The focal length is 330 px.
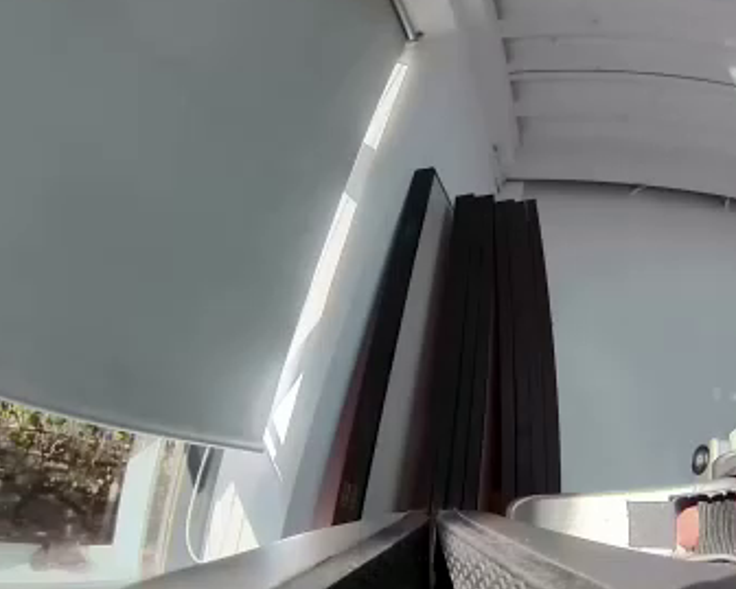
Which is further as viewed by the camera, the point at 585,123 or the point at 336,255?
the point at 585,123

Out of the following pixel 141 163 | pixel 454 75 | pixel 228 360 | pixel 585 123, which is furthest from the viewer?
pixel 585 123

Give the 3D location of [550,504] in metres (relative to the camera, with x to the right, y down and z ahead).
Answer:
(0.080, 0.093, 0.114)

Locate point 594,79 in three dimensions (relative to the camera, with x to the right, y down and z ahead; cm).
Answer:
(110.8, -117.9, 136.6)

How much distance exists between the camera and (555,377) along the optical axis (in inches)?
24.94

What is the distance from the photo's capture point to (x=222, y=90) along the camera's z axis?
62.3cm

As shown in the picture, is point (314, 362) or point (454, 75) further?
point (454, 75)

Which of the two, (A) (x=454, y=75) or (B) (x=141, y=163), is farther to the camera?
(A) (x=454, y=75)

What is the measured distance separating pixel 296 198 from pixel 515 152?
177.4cm

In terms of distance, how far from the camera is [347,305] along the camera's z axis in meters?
0.782

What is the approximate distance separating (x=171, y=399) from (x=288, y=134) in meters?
0.619

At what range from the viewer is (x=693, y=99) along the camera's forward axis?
3.676 feet

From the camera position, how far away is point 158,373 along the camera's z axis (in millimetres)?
510

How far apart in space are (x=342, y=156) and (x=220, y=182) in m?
0.424

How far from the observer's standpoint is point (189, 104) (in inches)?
22.41

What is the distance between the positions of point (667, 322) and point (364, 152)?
1.612 m

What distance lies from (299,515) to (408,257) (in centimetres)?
66.4

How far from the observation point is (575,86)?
1.455m

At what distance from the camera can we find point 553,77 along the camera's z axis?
4.853ft

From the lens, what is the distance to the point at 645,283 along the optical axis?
1.408 metres

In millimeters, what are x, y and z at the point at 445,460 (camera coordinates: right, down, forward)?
(168, 372, 662)

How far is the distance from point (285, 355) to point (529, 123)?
194.5cm

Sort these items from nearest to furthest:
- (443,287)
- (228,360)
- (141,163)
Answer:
(141,163), (228,360), (443,287)
